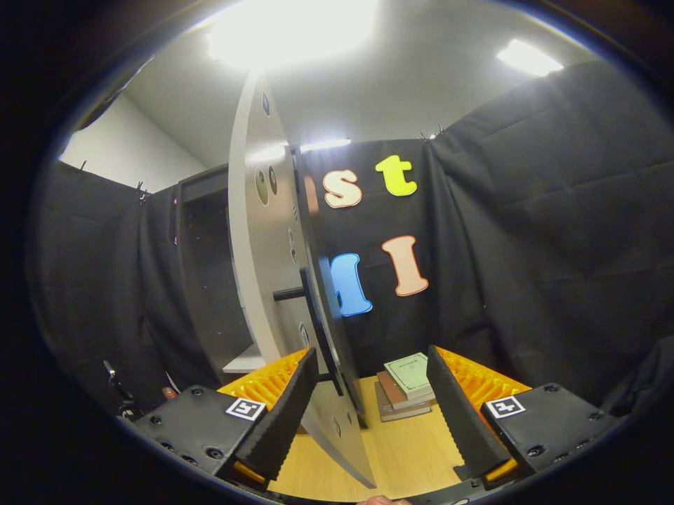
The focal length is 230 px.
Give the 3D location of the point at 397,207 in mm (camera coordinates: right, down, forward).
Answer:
(286, -244, 1026)

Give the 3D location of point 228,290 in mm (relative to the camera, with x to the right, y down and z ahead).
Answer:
(-349, 133, 649)

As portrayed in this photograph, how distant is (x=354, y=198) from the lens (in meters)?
1.05

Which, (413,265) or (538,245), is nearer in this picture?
(538,245)

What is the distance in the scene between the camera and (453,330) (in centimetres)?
85.0

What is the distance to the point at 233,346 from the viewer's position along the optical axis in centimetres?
58.2

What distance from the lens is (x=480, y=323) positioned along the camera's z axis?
77.2cm

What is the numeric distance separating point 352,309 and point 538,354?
76.2 cm

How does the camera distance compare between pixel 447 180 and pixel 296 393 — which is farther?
pixel 447 180

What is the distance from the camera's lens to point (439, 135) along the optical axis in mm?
1009

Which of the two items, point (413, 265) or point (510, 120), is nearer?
point (510, 120)

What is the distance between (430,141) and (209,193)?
3.954ft

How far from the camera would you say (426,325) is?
89.1 centimetres

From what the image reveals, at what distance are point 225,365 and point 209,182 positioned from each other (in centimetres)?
56.0

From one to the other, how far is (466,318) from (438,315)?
13.1 cm

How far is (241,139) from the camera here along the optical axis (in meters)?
0.14

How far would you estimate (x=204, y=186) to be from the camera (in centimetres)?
48.8
